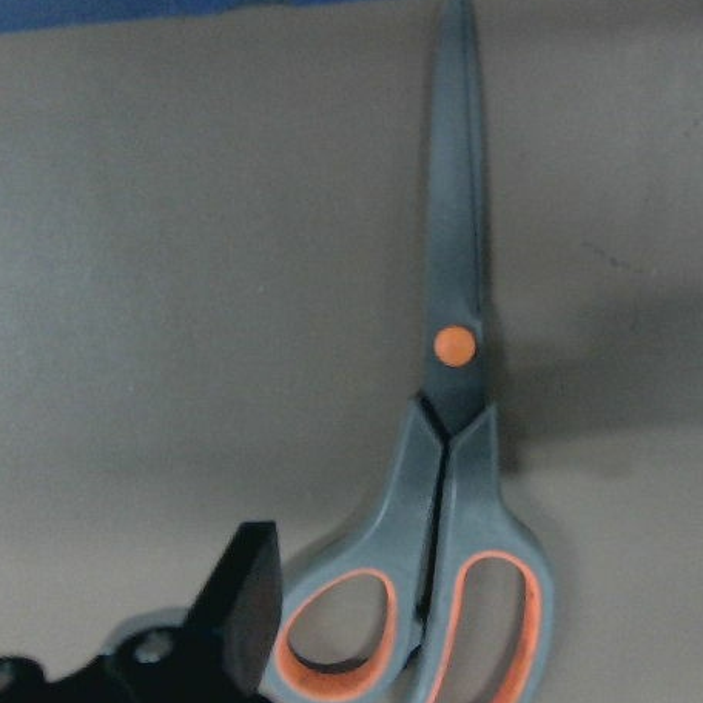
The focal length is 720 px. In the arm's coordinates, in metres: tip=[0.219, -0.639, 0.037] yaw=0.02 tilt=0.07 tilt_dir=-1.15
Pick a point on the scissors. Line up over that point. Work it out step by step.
Scissors: pixel (440, 512)
Where the gripper would land: (488, 479)
Gap right in the image ≈ -0.013 m
Gap up in the image ≈ -0.011 m
Image right, in the arm's axes = (cos(yaw), sin(yaw)) = (cos(0.02), sin(0.02)) = (1.000, 0.020)
Image up, in the arm's axes = (-sin(yaw), cos(yaw)) = (-0.020, 1.000)
Move = gap right × image right + gap up × image up = -0.013 × (1.000, 0.020) + (-0.011) × (-0.020, 1.000) = (-0.013, -0.011) m
Target = tip + move = (0.219, -0.639) + (-0.013, -0.011) = (0.206, -0.650) m
Distance to move = √((-0.013)² + (-0.011)²) = 0.017 m
Lined up before the move (within 0.02 m)? 0.017 < 0.02, so yes
